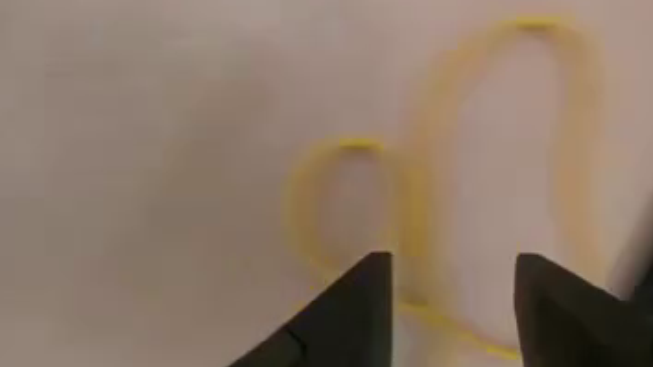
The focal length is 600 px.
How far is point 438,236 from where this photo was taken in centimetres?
11.7

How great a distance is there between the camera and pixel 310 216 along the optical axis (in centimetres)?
11.0

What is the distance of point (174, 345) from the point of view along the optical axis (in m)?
0.11

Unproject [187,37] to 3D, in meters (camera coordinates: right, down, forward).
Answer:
(-0.022, -0.024, 0.100)

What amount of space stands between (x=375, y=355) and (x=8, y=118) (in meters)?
0.07

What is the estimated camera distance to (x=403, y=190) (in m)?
0.11

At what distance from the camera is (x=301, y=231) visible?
110mm

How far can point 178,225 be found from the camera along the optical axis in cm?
10.4

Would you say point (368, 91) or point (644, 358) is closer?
point (644, 358)

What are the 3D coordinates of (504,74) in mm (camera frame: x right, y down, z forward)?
(35, -22, 115)

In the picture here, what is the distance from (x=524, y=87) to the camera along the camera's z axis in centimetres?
11.7

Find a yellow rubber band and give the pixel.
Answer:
(415, 222)

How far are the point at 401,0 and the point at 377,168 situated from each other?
1.22 inches

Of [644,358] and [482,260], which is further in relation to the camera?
[482,260]

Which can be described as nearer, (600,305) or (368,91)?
(600,305)

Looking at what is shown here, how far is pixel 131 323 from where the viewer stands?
104mm

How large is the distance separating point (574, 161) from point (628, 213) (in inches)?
0.79
